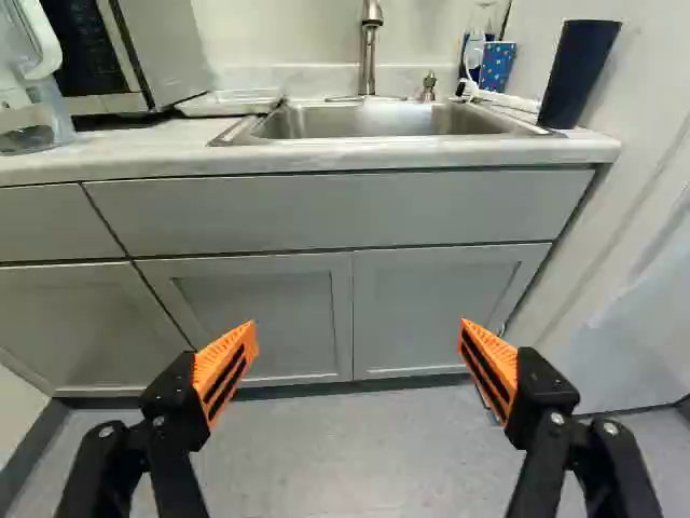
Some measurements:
- What depth does the camera see the flat white tray near (228, 104) at? Use cm.
= 62.7
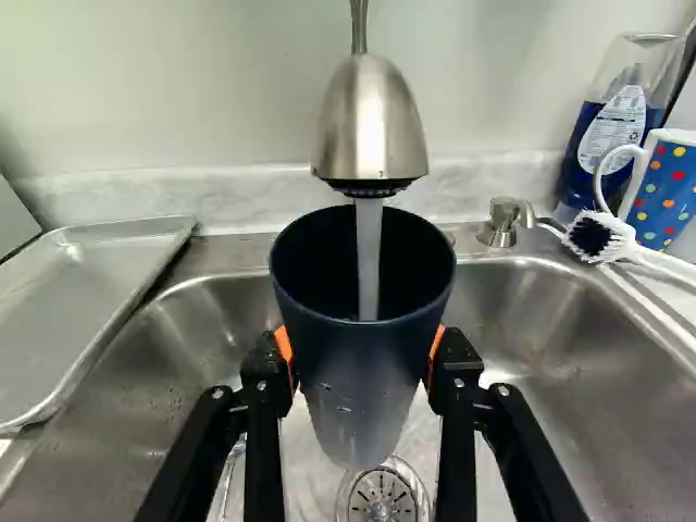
- What depth does the camera see the small metal spout near (501, 222) at? Use cm.
= 35.4
